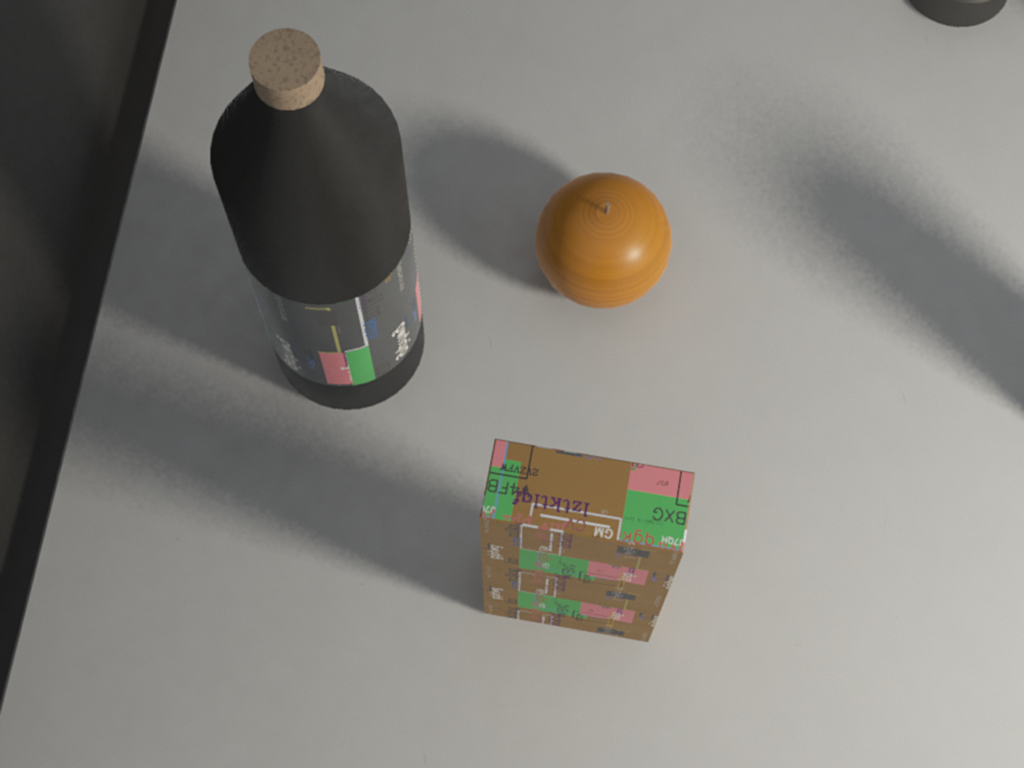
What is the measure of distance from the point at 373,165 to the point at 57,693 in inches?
14.33

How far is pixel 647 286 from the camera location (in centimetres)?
94.9

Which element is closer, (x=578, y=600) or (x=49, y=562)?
(x=578, y=600)

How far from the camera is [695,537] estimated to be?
940mm

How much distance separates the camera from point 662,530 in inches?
29.15

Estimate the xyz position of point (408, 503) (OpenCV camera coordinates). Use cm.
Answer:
(-5.9, 6.8, 94.7)

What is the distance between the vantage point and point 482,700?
0.908 m

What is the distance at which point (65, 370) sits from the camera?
3.316ft

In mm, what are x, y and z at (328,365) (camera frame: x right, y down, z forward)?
(-99, -10, 899)

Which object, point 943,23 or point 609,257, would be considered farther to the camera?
point 943,23

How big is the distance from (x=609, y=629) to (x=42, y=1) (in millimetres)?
454

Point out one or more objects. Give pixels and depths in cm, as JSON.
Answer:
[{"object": "bottle", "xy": [322, 223], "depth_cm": 74.5}]

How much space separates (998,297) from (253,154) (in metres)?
0.485

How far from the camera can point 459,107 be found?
103.6 cm

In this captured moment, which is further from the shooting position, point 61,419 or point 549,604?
point 61,419

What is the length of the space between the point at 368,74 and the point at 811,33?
0.282 metres

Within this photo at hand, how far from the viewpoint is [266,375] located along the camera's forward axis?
973 mm

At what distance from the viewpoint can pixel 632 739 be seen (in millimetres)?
901
